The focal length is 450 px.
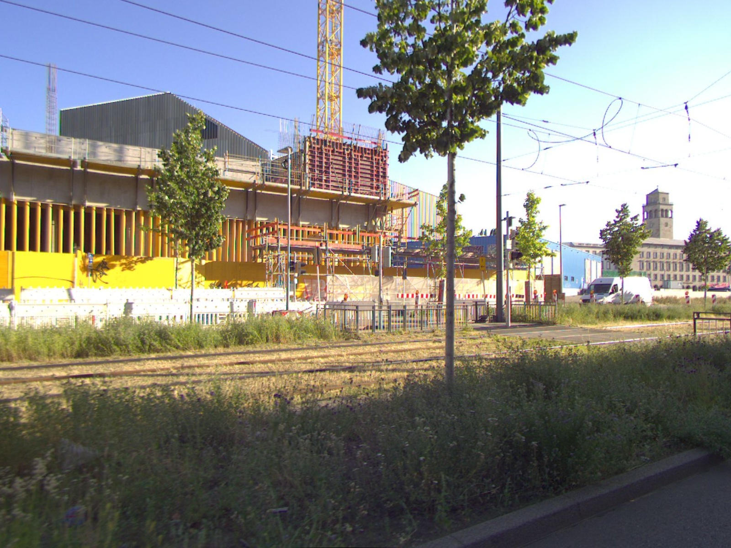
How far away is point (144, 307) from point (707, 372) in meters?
13.0

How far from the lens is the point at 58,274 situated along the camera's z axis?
1736 centimetres

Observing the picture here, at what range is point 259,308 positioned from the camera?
14.6 meters

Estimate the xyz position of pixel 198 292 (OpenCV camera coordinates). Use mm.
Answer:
(-6122, 652, 16164)

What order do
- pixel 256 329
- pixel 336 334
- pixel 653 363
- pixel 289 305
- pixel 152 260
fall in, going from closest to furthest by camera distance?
pixel 653 363 → pixel 256 329 → pixel 336 334 → pixel 289 305 → pixel 152 260

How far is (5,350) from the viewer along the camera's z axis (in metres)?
9.20

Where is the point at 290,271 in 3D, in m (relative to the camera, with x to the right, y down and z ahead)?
(-4.64, -0.17, 27.62)

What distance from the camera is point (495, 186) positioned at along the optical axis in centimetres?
2134

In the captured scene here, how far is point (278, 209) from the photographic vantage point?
29.7m

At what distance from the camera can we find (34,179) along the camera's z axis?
22.4m

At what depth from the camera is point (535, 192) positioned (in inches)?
1372

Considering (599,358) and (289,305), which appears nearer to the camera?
(599,358)

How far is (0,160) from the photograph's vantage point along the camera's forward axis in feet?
71.1

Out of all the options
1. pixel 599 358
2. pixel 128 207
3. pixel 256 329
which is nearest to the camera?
pixel 599 358

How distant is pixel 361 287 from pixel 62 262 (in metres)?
15.3

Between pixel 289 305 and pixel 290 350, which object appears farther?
pixel 289 305

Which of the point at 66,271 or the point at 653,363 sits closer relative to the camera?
the point at 653,363

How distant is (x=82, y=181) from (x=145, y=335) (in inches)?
684

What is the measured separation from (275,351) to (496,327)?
347 inches

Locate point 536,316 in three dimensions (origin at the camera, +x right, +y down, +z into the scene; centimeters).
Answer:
(745, 177, 1999)

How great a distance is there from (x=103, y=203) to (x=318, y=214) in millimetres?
13241

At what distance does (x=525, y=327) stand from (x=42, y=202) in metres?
24.6

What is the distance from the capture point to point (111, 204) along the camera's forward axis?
24202 millimetres
